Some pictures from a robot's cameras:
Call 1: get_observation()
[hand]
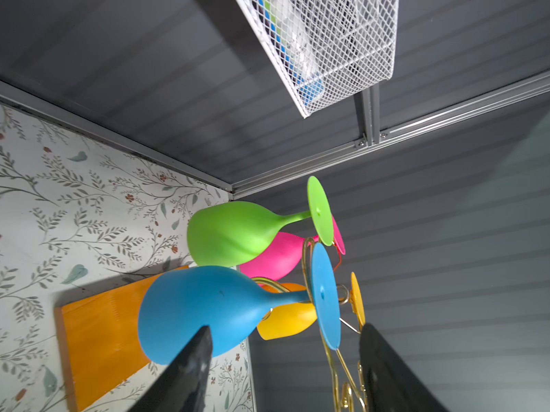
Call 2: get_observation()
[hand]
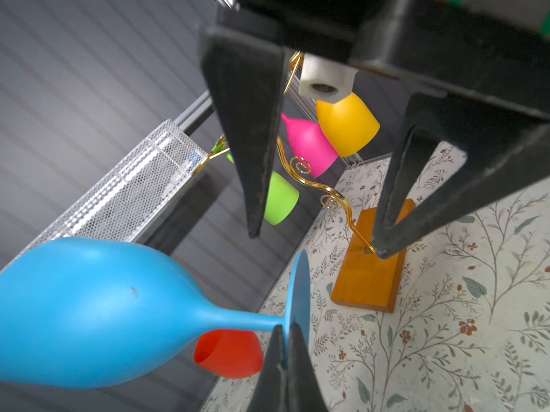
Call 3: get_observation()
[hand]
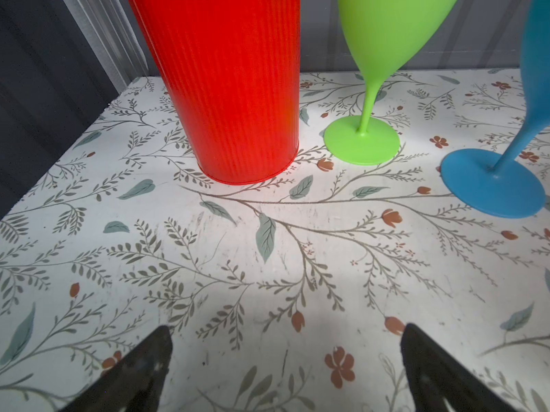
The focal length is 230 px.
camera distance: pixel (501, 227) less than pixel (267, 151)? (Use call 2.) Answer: no
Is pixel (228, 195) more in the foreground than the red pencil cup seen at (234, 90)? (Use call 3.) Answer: no
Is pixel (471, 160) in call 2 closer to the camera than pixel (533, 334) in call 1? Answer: yes
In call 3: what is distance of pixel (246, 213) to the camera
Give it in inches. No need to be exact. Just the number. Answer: 8
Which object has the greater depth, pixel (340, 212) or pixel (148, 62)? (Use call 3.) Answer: pixel (148, 62)
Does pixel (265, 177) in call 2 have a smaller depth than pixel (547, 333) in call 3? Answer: yes
